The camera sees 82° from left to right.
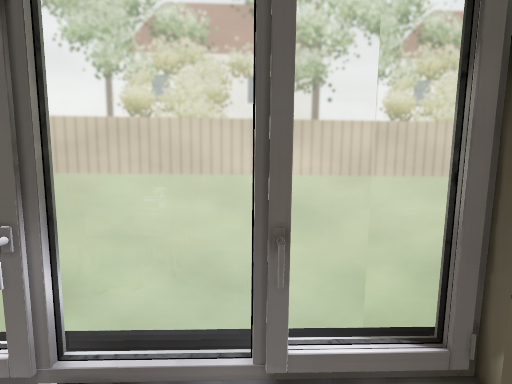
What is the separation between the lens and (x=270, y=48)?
76.0 centimetres

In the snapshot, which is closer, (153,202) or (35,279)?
(35,279)

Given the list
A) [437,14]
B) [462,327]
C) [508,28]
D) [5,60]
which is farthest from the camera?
[437,14]

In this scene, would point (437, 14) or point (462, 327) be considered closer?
point (462, 327)

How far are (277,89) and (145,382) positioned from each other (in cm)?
91.1

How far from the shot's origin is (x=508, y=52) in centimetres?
78.3

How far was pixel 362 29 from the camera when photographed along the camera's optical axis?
7.757 feet

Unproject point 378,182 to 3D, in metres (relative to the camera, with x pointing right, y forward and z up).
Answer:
(1.053, 2.522, 0.082)

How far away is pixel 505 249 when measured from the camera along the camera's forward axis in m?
0.796

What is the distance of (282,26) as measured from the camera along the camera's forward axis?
0.733m

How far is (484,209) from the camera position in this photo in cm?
81.1

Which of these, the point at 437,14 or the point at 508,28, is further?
the point at 437,14

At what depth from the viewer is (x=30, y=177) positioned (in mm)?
776

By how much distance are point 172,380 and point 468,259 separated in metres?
0.920

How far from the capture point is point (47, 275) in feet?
2.707

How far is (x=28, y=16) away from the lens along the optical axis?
2.450 feet

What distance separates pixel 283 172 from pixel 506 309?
2.320 ft

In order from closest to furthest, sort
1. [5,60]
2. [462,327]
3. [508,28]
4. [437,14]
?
[5,60] → [508,28] → [462,327] → [437,14]

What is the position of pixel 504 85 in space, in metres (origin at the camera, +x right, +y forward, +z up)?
(0.672, 0.794, 0.288)

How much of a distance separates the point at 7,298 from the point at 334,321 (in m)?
2.491

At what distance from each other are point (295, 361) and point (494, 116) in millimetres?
867

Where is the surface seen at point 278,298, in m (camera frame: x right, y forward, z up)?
(0.063, 0.820, -0.298)

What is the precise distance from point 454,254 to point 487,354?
0.308 meters
